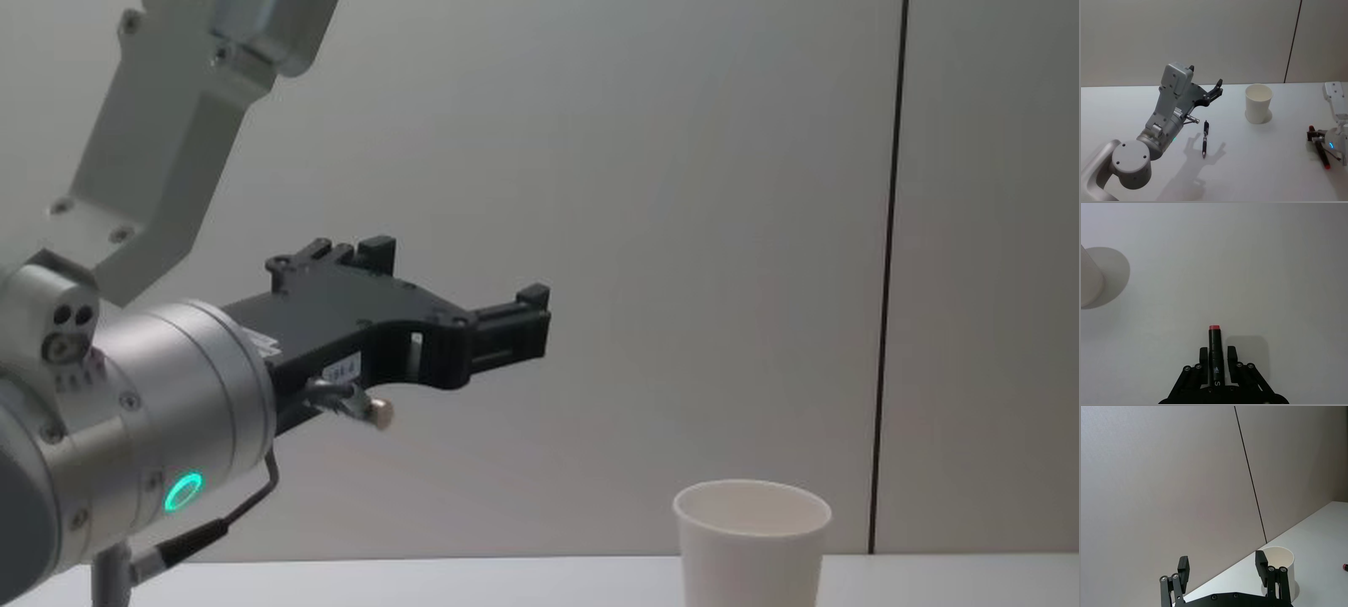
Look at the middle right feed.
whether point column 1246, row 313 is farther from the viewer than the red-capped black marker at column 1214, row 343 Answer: yes
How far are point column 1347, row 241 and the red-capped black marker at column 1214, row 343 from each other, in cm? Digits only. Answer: 29.8
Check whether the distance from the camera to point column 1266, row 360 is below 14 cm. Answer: no
